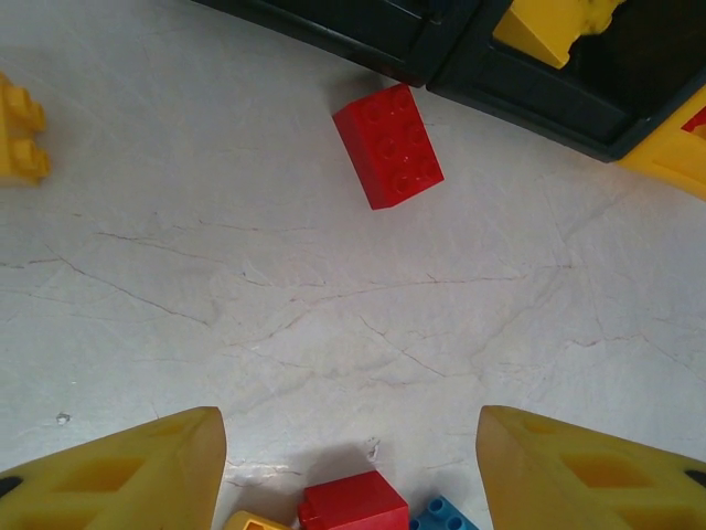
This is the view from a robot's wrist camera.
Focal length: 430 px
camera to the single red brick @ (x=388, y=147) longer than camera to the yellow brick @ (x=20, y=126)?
Yep.
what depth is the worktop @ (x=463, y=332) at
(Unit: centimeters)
23.3 centimeters or so.
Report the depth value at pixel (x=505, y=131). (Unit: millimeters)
Maybe 237 millimeters.
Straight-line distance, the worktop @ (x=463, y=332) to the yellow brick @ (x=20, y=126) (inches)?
roughly 8.2 inches
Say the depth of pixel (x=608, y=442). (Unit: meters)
About 0.071 meters.
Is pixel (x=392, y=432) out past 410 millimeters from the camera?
Nope.
